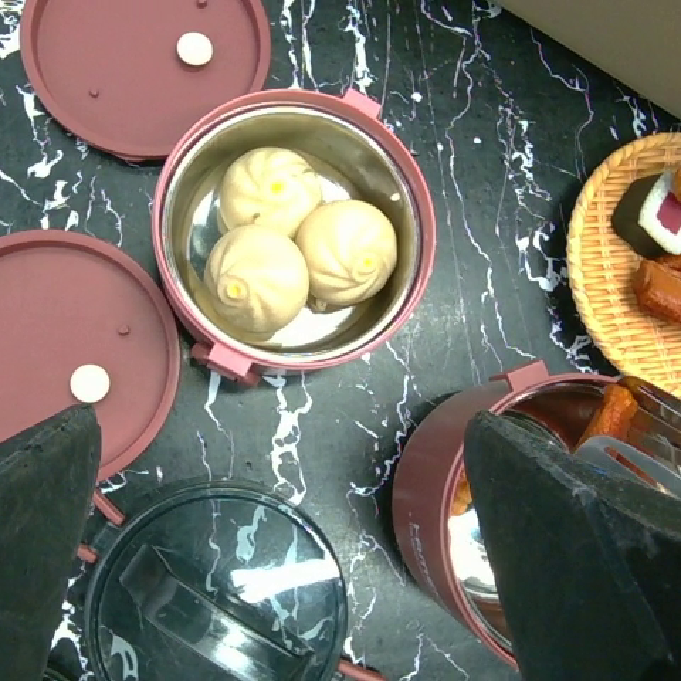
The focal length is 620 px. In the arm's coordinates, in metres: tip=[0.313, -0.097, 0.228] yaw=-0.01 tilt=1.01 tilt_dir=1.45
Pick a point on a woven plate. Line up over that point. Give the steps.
Woven plate: at (678, 375)
Going straight down, the gripper lands at: (221, 420)
Offset right in the picture ≈ 0.289 m
Offset up in the picture ≈ 0.028 m
Picture right, in the arm's axes = (cos(yaw), sin(yaw)) = (cos(-0.01), sin(-0.01)) = (1.000, -0.010)
Picture up, in the arm's axes = (-sin(yaw), cos(yaw)) = (0.010, 1.000)
Move = offset right · picture right + offset up · picture up = 0.289 · (1.000, -0.010) + 0.028 · (0.010, 1.000) = (0.289, 0.025) m
Target = tip + move = (0.313, -0.097) + (0.289, 0.025) = (0.602, -0.072) m
Length of the move = √(0.289² + 0.025²) = 0.290 m
Lined up to begin with (within 0.02 m)? 0.290 ≥ 0.02, so no
